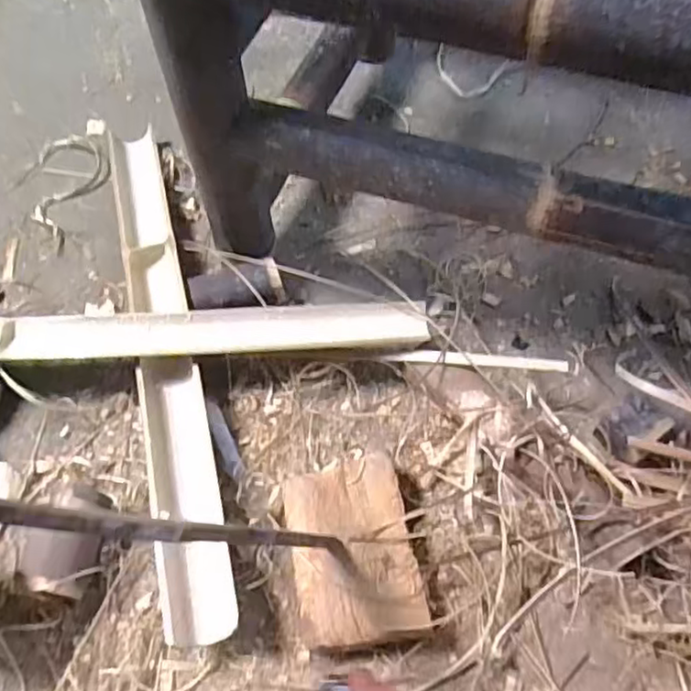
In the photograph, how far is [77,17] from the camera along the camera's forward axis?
1116 millimetres

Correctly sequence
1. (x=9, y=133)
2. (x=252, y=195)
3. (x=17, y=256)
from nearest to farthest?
(x=252, y=195)
(x=17, y=256)
(x=9, y=133)

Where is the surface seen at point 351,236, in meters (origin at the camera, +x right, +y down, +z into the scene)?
(0.008, -0.140, 0.856)

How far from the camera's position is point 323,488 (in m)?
0.645

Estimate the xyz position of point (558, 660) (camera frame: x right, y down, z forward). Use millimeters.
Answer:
(190, 281, 594)

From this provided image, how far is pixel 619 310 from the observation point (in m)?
0.778

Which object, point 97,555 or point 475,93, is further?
point 475,93

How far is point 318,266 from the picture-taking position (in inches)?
33.20

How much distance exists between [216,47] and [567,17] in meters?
0.286

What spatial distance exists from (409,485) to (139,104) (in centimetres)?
70.1

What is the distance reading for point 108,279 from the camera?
82.8 cm

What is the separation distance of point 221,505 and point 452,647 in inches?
9.77

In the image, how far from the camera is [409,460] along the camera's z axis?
2.280ft

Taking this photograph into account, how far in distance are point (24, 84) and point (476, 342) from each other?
0.802m

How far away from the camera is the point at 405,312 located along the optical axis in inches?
28.45

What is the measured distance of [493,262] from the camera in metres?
0.828

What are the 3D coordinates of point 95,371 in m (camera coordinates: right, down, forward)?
(-0.294, 0.031, 0.781)

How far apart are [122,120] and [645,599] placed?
911mm

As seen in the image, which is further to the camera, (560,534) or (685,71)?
(560,534)

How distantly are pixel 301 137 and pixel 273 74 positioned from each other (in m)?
0.500

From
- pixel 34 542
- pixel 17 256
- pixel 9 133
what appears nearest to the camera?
pixel 34 542

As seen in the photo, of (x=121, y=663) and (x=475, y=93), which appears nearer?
(x=121, y=663)

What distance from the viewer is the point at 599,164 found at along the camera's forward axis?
90.2 cm
